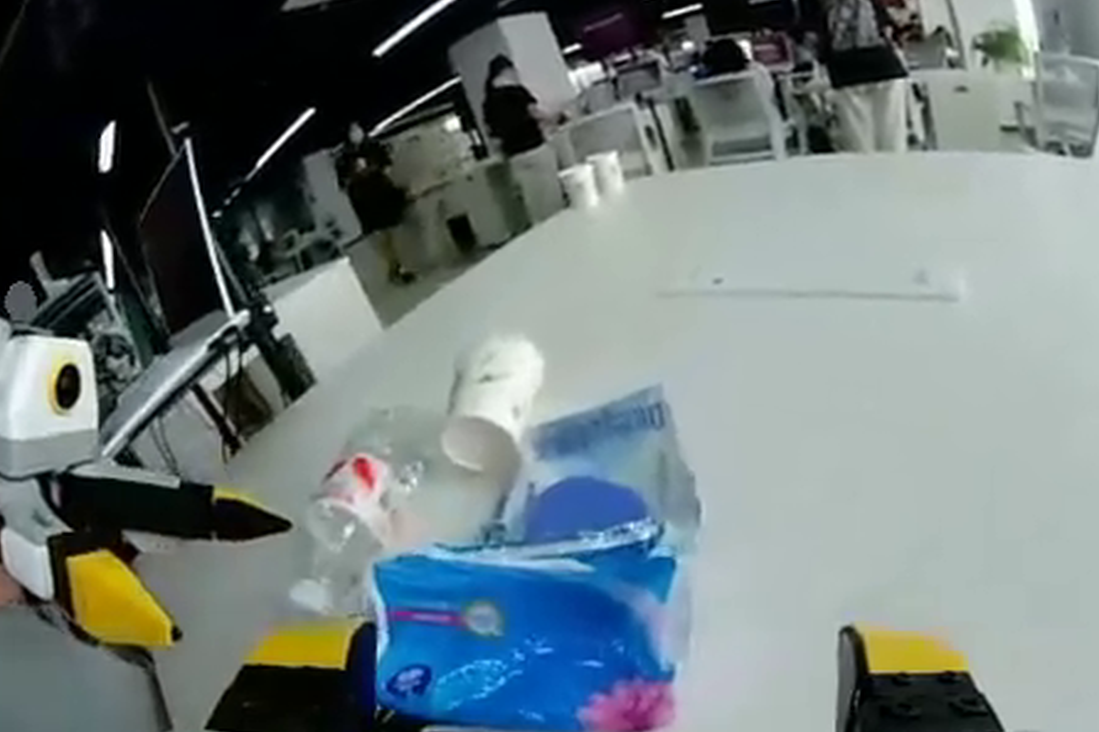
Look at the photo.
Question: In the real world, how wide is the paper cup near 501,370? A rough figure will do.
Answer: Around 0.05 m, I'd say.

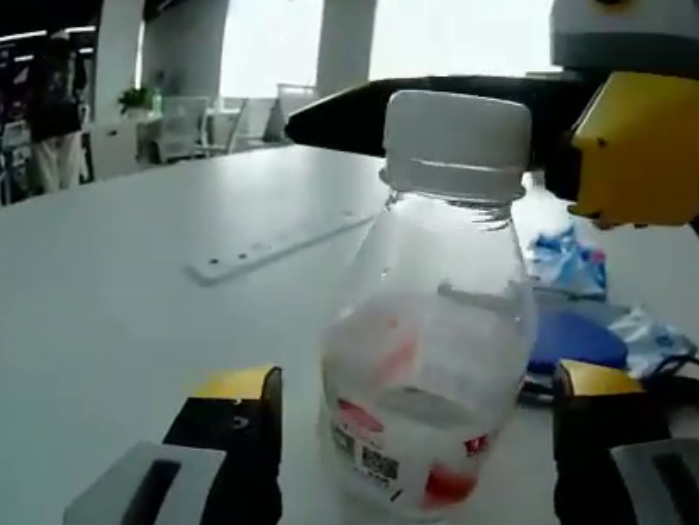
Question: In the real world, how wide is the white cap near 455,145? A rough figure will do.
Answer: Around 0.02 m, I'd say.

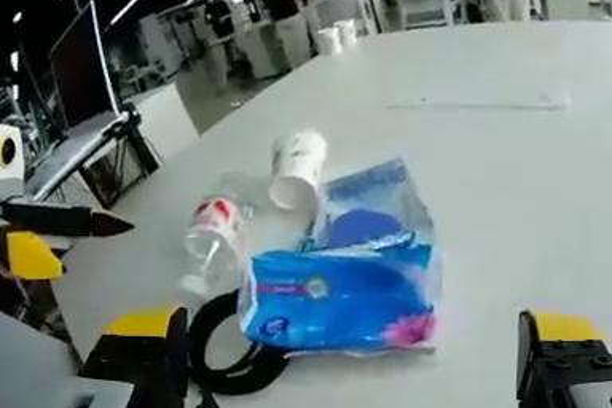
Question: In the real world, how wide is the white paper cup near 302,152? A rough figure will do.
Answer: Around 0.06 m, I'd say.

